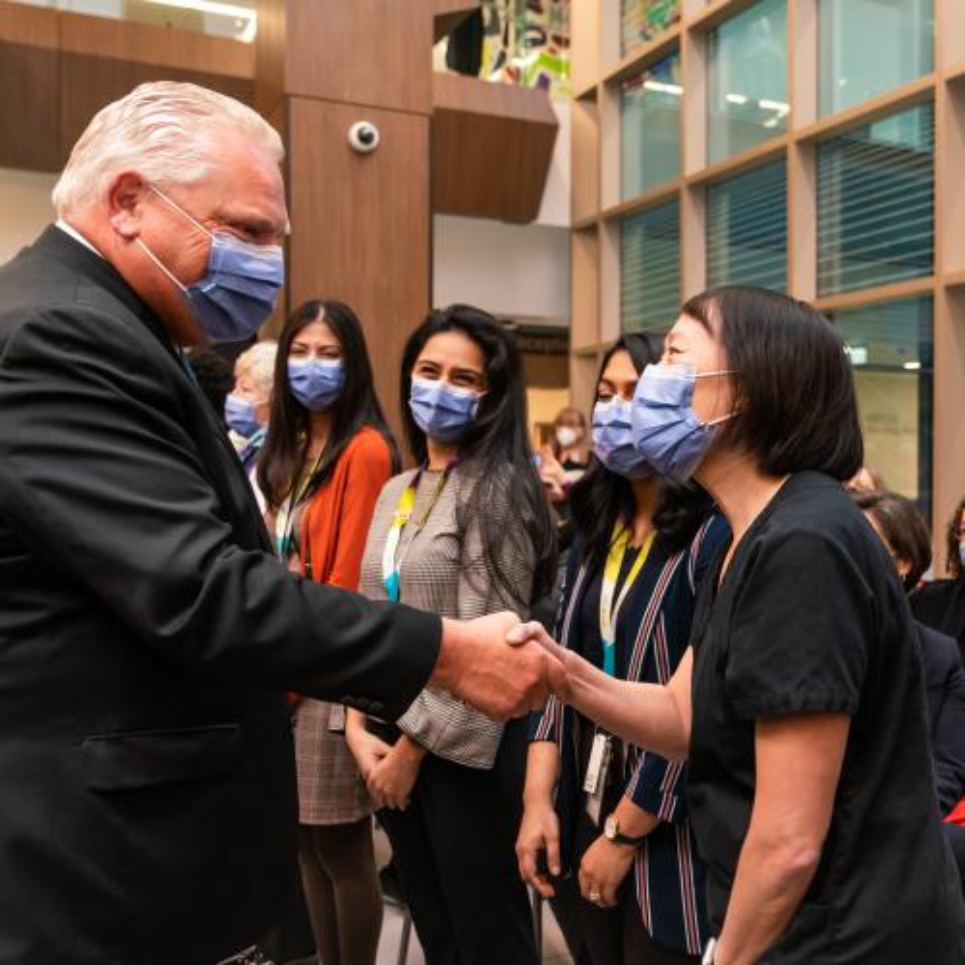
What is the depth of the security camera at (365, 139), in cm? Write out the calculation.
Edge pixels: (363, 120), (363, 154)
True size ≈ 16.7 cm
Apparent size = 154 - 120 = 34 px
Focal length ≈ 1020 px
Depth = focal length × true size / apparent size = 1020 × 16.7 / 34 = 501.0 cm
